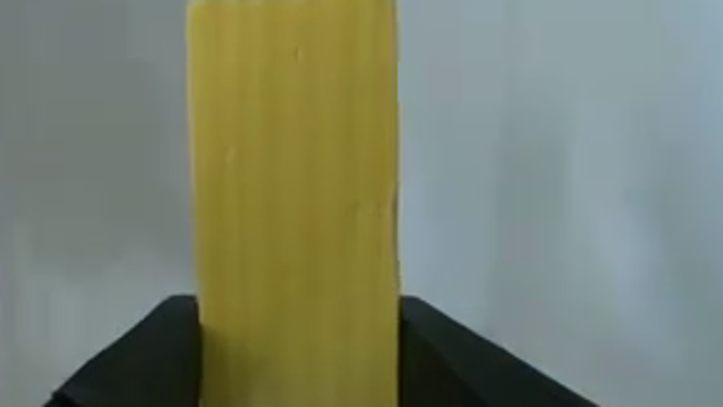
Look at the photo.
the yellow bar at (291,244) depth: 3.7 inches
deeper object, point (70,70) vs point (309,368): point (70,70)
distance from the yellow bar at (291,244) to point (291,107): 0.6 inches
